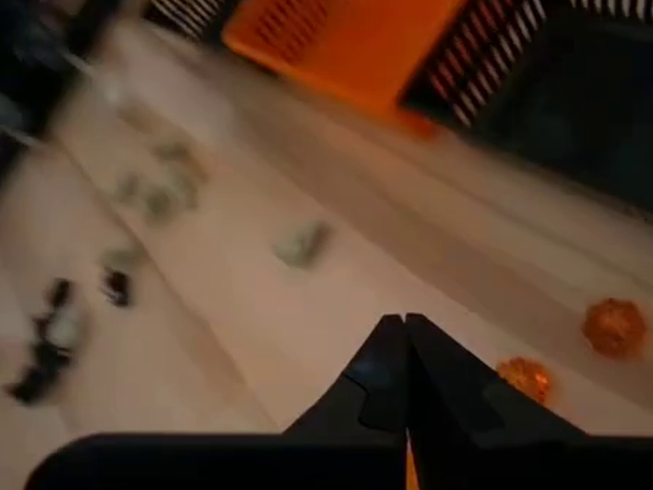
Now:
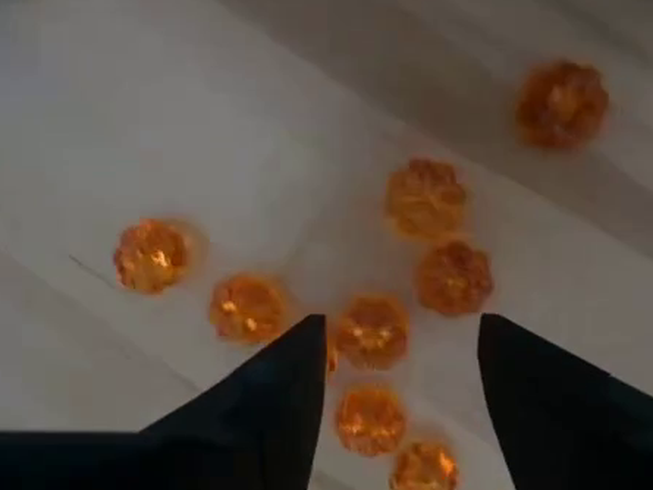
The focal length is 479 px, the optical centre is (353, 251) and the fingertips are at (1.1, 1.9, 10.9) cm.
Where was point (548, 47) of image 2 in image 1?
[597, 290]
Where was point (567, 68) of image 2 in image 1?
[611, 302]
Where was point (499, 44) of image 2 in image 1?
[564, 289]
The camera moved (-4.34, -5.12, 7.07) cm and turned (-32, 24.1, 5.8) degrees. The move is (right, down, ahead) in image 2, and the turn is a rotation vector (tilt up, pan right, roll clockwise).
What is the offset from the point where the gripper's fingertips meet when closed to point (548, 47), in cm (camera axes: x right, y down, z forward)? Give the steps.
Match in image 1: (597, 290)
Lens distortion: small
With the camera's turn undone = (597, 290) rotated by (32, -24.1, -5.8) degrees = (376, -4)
Shift in x = 376 - 548 = -172 px
Pixels from centre = 376 - 353 = 23 px
Depth = (focal length * move right - pixels from centre * move ahead) / shift = (479 * (-4.34) - 23 * 7.07) / (-172) = (-2078.86 - 162.61) / (-172) = -2241.47 / (-172) = 13.0 cm
Right of the camera = (x - centre x) * depth / focal length = (548 - 353) * 13.0 / 479 = 5.3 cm
Down from the camera = (y - centre y) * depth / focal length = (47 - 251) * 13.0 / 479 = -5.5 cm
Offset = (right, down, depth) - fingertips = (5.3, -5.5, 13.0) - (1.1, 1.9, 10.9) = (4.2, -7.4, 2.1) cm
Between the fingers? no
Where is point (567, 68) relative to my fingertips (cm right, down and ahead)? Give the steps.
Match in image 1: (611, 302)
Lens distortion: small
With the camera's turn undone = (611, 302) rotated by (32, -24.1, -5.8) degrees = (388, 9)
Shift in x = 388 - 567 = -179 px
Pixels from centre = 388 - 353 = 35 px
Depth = (focal length * move right - pixels from centre * move ahead) / shift = (479 * (-4.34) - 35 * 7.07) / (-179) = (-2078.86 - 247.45) / (-179) = -2326.31 / (-179) = 13.0 cm
Right of the camera = (x - centre x) * depth / focal length = (567 - 353) * 13.0 / 479 = 5.8 cm
Down from the camera = (y - centre y) * depth / focal length = (68 - 251) * 13.0 / 479 = -5.0 cm
Offset = (right, down, depth) - fingertips = (5.8, -5.0, 13.0) - (1.1, 1.9, 10.9) = (4.7, -6.9, 2.1) cm
Between the fingers? no
